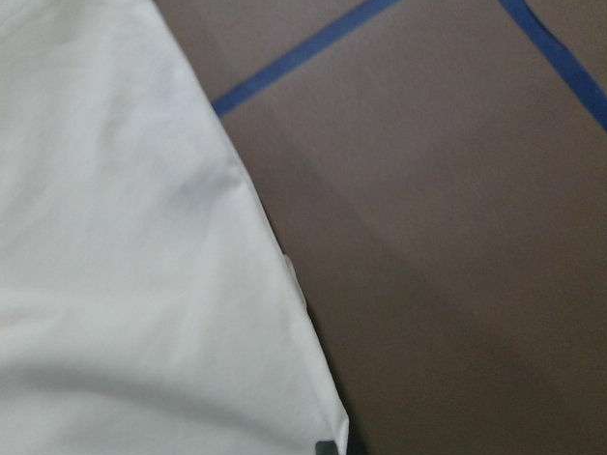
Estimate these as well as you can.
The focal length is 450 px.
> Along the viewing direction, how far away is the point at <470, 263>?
about 7.7 inches
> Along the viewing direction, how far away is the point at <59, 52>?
about 9.9 inches
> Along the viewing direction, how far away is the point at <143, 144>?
about 9.1 inches
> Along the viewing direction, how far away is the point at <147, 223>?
about 8.9 inches
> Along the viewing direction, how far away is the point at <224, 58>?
about 9.2 inches
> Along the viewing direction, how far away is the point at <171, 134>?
about 9.1 inches
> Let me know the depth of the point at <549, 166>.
about 7.6 inches
